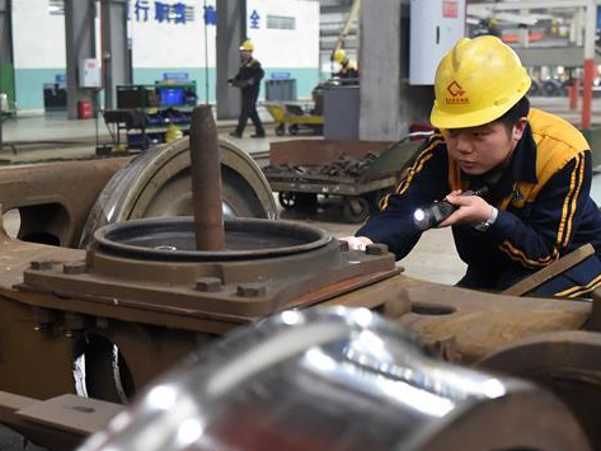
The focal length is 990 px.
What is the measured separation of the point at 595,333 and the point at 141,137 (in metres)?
12.8

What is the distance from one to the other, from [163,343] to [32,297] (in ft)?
1.08

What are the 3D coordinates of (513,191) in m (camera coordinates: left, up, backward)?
(-0.59, 0.09, -2.69)

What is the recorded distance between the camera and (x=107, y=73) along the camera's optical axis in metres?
21.8

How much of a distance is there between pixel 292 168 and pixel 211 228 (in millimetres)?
6512

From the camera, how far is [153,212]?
117 inches

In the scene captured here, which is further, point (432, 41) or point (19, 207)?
point (432, 41)

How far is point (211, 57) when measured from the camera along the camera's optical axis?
2596 centimetres

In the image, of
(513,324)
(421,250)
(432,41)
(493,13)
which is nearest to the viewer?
(513,324)

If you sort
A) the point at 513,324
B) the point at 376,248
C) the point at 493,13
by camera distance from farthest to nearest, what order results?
1. the point at 493,13
2. the point at 376,248
3. the point at 513,324

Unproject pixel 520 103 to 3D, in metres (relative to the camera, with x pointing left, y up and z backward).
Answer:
(-0.57, 0.32, -2.54)

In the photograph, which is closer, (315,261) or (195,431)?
(195,431)

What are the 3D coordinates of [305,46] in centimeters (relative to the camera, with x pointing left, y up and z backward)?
(-16, 496, -2763)

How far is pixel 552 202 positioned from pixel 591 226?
0.74ft

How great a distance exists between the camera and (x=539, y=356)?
4.39 feet

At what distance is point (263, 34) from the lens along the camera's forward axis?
25684 millimetres

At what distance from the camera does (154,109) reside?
562 inches

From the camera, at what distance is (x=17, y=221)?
7.89 m

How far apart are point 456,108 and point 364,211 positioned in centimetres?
541

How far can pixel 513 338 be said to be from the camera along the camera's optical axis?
1.56 meters

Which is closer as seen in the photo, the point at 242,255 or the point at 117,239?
the point at 242,255

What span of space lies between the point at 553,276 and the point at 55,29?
25.2m

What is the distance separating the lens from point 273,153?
8.85 meters
